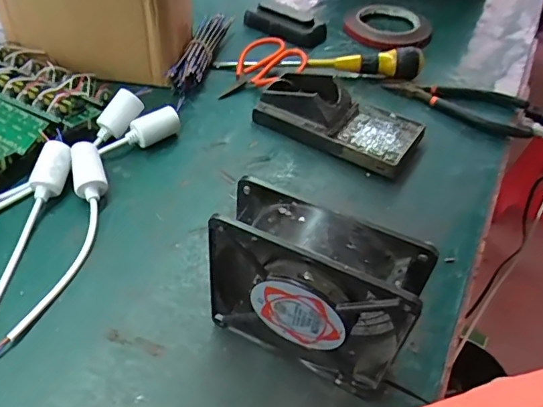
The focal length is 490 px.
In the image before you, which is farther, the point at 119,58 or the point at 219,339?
the point at 119,58

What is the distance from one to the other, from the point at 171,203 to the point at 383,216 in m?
0.190

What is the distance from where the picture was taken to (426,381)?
13.23 inches

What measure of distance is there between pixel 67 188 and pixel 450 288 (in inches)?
12.95

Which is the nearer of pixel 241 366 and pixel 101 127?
pixel 241 366

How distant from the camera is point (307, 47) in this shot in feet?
2.100

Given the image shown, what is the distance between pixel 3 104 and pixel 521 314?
1.423 meters

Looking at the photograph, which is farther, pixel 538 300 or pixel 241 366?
pixel 538 300

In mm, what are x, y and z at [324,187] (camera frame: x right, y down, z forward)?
(48, -14, 447)

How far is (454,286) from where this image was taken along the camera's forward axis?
0.394m

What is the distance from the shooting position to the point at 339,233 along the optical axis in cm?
26.7

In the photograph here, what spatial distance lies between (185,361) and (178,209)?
0.472 ft

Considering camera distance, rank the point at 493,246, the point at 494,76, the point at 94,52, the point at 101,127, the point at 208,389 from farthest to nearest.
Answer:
1. the point at 493,246
2. the point at 494,76
3. the point at 94,52
4. the point at 101,127
5. the point at 208,389

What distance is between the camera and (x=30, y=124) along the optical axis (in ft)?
1.446

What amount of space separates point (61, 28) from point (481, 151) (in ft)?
1.488

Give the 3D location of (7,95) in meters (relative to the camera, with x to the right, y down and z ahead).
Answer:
(-0.260, -0.107, 0.465)

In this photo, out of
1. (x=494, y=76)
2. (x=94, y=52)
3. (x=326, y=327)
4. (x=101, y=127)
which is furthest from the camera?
(x=494, y=76)

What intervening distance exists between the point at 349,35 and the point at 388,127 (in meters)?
0.204

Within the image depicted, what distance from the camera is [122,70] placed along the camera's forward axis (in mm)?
545

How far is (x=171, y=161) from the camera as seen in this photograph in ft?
1.558

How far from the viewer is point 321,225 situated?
0.269 m

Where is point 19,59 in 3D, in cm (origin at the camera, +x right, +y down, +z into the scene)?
(-26.9, -15.3, 50.4)

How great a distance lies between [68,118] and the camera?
17.87 inches
